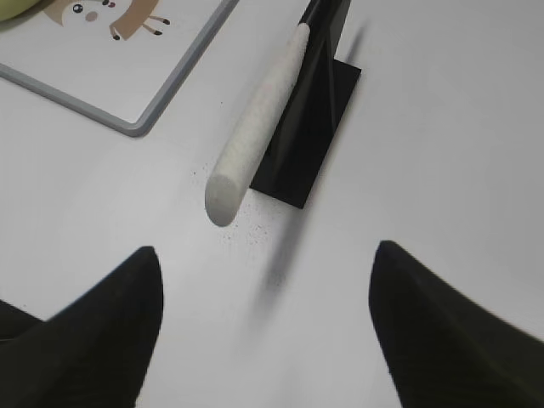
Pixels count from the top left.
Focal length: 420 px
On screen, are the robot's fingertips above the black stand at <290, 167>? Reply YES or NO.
NO

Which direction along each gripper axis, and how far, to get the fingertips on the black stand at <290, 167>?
2.2cm to the right / 6.2cm down / 24.0cm forward

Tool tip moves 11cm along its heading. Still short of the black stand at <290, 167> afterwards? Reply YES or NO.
YES

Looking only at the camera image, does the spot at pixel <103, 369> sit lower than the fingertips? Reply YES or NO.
YES

